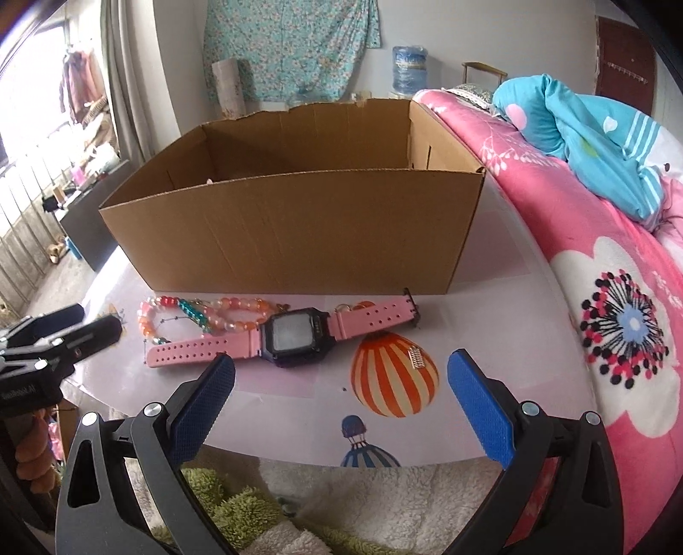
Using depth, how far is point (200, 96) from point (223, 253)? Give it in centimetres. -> 206.1 centimetres
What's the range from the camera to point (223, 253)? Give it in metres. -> 0.184 metres
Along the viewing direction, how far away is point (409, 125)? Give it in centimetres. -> 28.6 centimetres
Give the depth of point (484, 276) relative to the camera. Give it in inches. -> 8.5 inches
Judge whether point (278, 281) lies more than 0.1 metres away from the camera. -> yep
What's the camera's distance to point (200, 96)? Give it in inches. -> 55.0 inches
